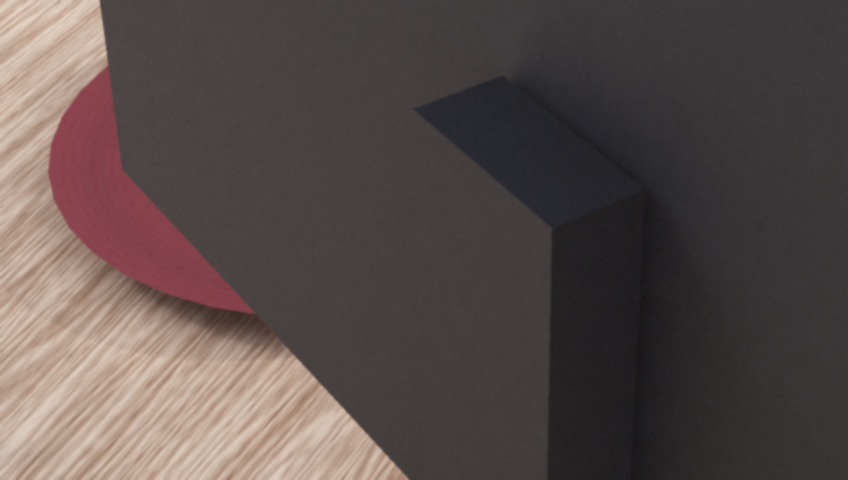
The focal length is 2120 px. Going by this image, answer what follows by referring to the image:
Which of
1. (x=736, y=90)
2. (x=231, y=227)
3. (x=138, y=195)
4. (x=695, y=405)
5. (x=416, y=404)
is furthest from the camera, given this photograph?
(x=138, y=195)

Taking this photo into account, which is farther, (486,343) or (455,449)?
(455,449)

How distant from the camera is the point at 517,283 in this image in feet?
1.553

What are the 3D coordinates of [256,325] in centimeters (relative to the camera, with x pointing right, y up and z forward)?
(-6.8, -3.5, 86.5)

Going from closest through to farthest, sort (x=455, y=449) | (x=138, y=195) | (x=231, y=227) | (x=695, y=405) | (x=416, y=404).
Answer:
(x=695, y=405)
(x=455, y=449)
(x=416, y=404)
(x=231, y=227)
(x=138, y=195)

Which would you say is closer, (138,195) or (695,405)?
(695,405)

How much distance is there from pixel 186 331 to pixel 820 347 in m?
0.470

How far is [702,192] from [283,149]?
21.4cm

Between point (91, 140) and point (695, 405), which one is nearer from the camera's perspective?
point (695, 405)

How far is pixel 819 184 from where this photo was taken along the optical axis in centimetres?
40.8

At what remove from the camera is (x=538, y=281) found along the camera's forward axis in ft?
1.524

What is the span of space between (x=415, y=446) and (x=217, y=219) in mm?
122

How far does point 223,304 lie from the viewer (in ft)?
2.797

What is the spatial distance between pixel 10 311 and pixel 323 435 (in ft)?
0.505

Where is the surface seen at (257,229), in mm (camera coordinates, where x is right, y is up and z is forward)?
(-53, 3, 675)

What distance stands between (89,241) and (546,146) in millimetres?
446

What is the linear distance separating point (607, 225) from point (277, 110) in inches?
7.46

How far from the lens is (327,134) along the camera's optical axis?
602 millimetres

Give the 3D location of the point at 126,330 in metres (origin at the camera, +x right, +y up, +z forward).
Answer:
(-0.121, -0.037, 0.865)

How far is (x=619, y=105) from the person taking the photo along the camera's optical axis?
1.513 ft

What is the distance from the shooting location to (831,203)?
40.7 cm

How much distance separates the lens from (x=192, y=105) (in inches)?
27.02

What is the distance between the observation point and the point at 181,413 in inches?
32.43
